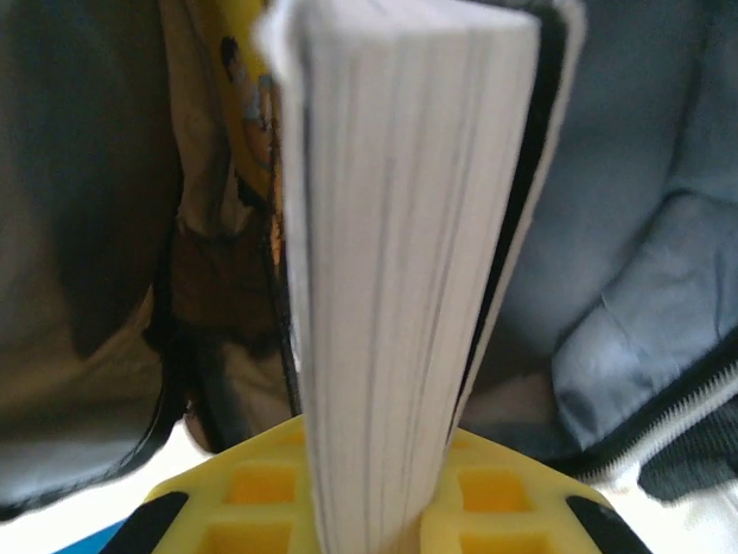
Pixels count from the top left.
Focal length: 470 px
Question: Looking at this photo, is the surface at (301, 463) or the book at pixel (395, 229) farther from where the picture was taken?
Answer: the surface at (301, 463)

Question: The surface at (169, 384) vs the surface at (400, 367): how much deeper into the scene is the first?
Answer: 17.0 cm

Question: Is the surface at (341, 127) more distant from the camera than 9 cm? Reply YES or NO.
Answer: NO

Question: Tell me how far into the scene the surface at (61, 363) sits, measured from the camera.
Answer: 19.6 cm

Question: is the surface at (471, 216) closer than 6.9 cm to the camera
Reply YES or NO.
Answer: YES

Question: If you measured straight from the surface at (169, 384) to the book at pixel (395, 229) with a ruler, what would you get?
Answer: 20.9 cm

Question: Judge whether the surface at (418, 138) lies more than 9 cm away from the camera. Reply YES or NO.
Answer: NO

